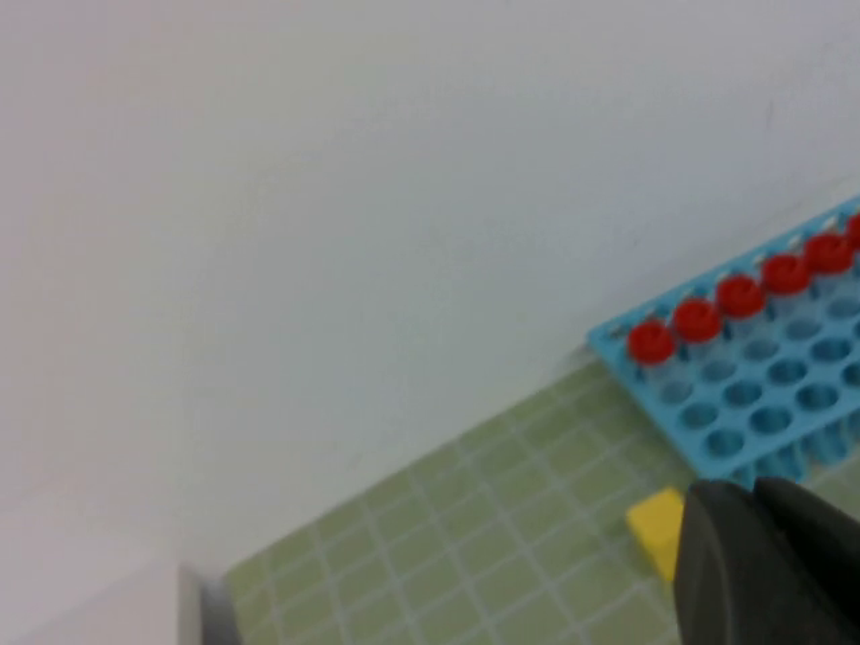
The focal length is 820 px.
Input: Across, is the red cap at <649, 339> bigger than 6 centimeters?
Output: nope
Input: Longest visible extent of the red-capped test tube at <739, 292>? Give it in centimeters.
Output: 4.7 centimeters
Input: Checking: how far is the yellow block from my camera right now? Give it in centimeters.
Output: 55.3 centimeters
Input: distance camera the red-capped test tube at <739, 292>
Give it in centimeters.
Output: 61.8 centimeters
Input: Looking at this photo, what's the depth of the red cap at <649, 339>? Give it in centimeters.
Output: 61.5 centimeters
